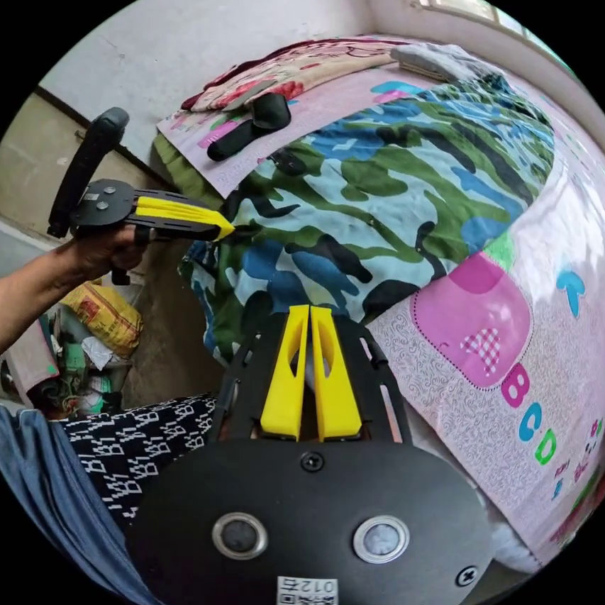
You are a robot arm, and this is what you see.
The spot at <140, 337> appears at a camera distance of 169 centimetres.
The range from the camera to the spot at <367, 199> is 24 centimetres.
The camera's distance to the spot at <325, 203> comes out to 26 centimetres.
From the viewpoint of this photo, the spot at <341, 143> is 28 centimetres away.
The distance of the spot at <341, 143> from the spot at <140, 337> is about 235 centimetres.
The distance between the lens and the spot at <408, 170> is 24 centimetres.
From the look of it, the spot at <426, 440> is 17 centimetres from the camera.
Between the spot at <325, 203> and the spot at <367, 199>, the distance is 6 centimetres.
